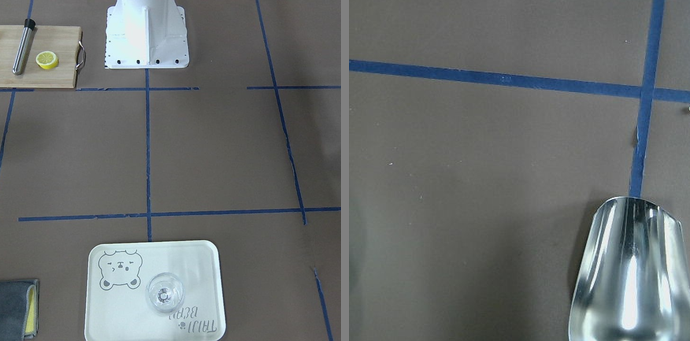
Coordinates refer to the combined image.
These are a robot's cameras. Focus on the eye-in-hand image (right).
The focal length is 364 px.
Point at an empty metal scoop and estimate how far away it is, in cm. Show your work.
Position in the image: (632, 280)
Endpoints: (579, 269), (688, 269)
Span in the image = 688 - 579 = 109 px
Real span ≈ 9.0 cm
Depth = focal length · real span / span in the image = 364 · 9.0 / 109 = 30.1 cm
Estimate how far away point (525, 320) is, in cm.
32.3
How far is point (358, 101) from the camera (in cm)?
32.4
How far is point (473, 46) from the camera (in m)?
0.316
